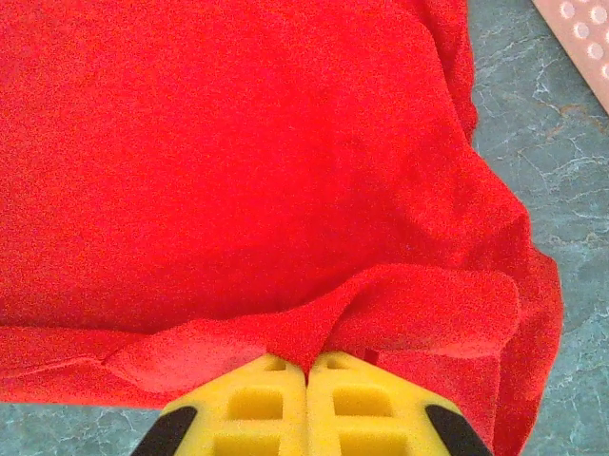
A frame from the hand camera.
1. how far point (67,63) from the red t-shirt seen at (238,161)
(Unit: centimetres) A rough figure will do. Leave out the unit.
14
2. Check whether point (67,63) lies at a greater depth than point (373,376).
Yes.
3. What's the range from the camera to point (284,261) (centimetres)? A rough figure will do. Leave out the unit.
23
4. Work out how far the red t-shirt seen at (238,161) is from the camera's viewpoint. (Unit: centimetres) A rough figure will do. Leave out the unit.
24
5. Is the gap between the camera and point (518,190) smaller than 20 centimeters?
No.
6. Estimate the distance that separates point (284,261) and point (219,152). (Unit: centimetres) A rough figure will do. Leave out the unit.
8
7. From this vantage point, how far off is point (587,56) (centimetres)? A rough figure will do. Leave out the unit.
22
8. Report the depth value at point (572,266). (Unit: centimetres) A rough figure will do. Leave out the unit.
23
